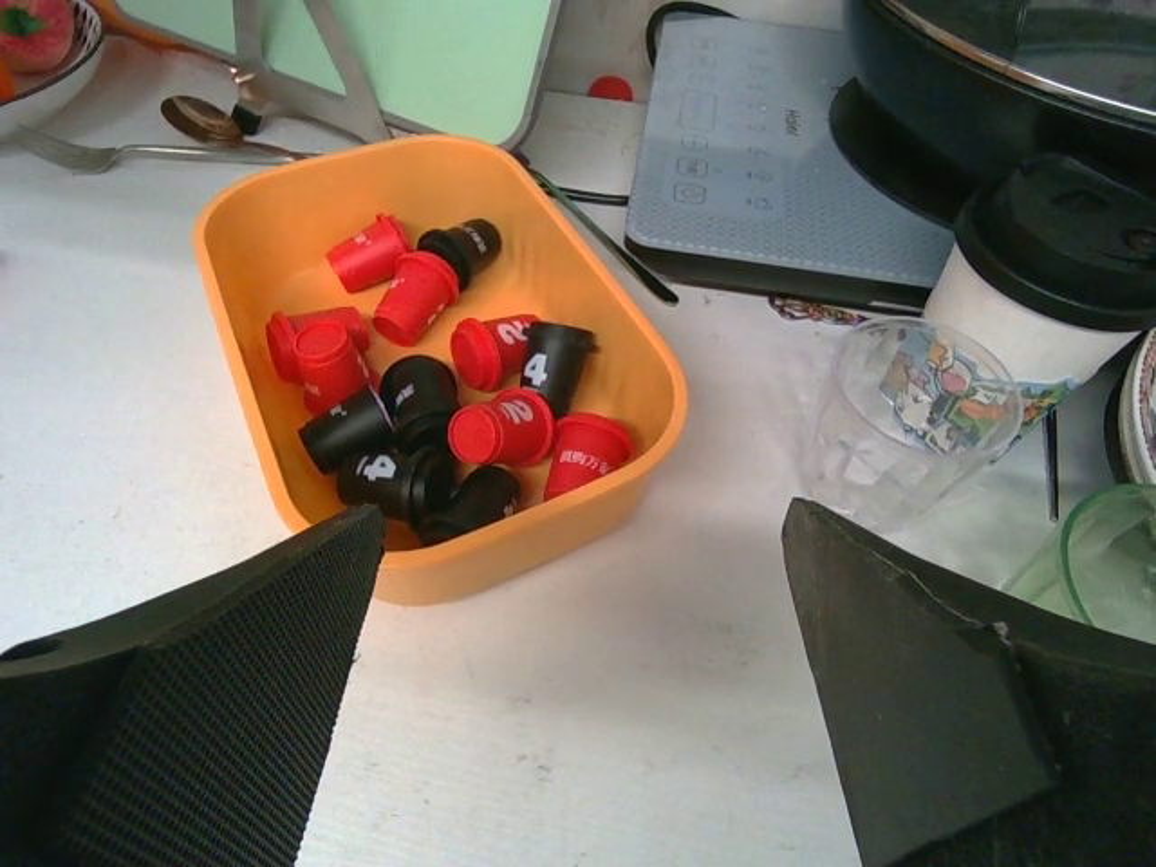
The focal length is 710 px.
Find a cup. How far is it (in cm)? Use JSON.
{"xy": [922, 407], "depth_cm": 32.5}
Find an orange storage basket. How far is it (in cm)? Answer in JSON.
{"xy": [266, 233], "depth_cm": 36.8}
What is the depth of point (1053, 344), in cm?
27.6
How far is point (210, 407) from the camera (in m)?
0.346
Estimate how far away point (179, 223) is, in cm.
42.8
